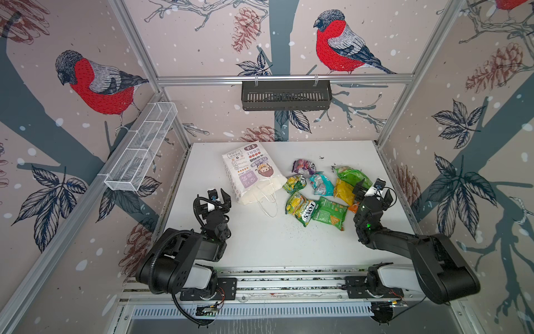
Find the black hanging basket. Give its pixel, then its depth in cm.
(254, 96), 95.0 cm
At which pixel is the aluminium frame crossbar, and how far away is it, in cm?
(314, 80), 91.6 cm
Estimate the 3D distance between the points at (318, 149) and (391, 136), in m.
0.427
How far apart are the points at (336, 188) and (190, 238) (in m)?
0.692
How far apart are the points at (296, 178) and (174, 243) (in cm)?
60.9
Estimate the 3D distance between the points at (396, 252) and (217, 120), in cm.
100.3
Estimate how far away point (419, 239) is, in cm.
49.2
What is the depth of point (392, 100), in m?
1.054
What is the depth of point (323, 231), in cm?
88.6
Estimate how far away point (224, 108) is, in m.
1.085
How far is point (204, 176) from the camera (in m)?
1.073
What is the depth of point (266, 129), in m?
1.201
